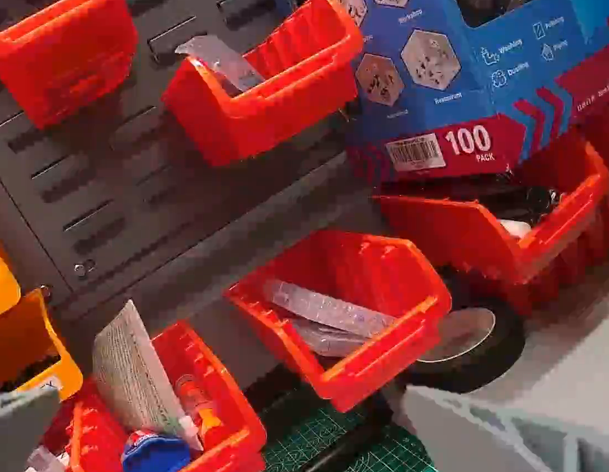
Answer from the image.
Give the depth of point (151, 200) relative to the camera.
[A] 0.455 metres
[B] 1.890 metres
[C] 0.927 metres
A
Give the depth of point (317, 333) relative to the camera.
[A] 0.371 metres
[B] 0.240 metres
A
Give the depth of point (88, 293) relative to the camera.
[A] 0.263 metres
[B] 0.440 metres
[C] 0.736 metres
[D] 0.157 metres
B
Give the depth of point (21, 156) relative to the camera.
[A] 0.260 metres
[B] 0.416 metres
B
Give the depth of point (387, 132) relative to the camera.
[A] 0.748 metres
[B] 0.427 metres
B
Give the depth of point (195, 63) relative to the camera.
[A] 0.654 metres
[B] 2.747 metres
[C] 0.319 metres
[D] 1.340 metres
C
